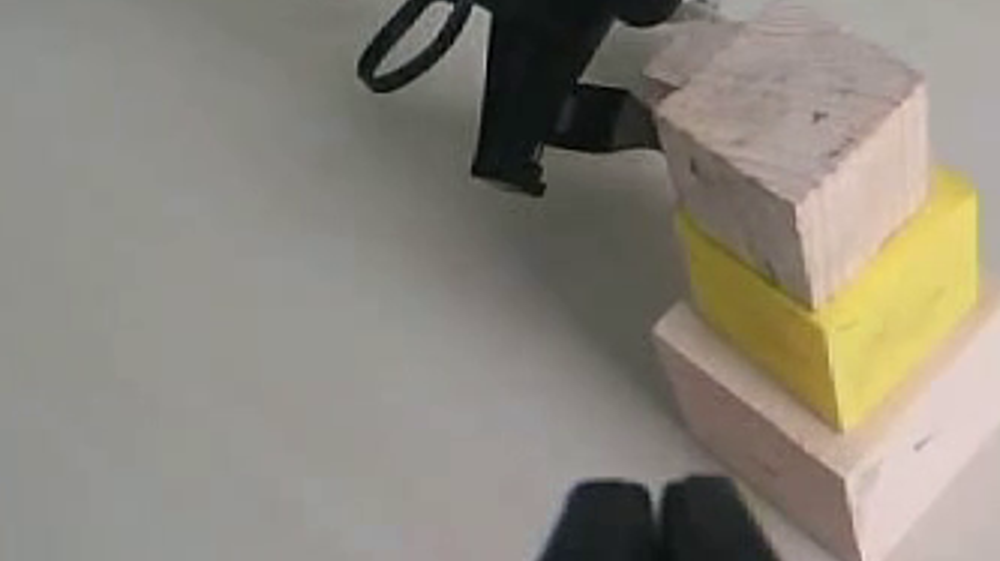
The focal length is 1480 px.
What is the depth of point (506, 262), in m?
0.597
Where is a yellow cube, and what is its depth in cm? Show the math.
Location: (845, 355)
Endpoints: (719, 329), (977, 285)
Span in the image = √((977 - 719)² + (329 - 285)²) = 262 px
Real span ≈ 7.7 cm
Depth = focal length · real span / span in the image = 1480 · 7.7 / 262 = 43.5 cm
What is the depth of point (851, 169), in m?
0.361
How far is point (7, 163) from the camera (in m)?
0.686
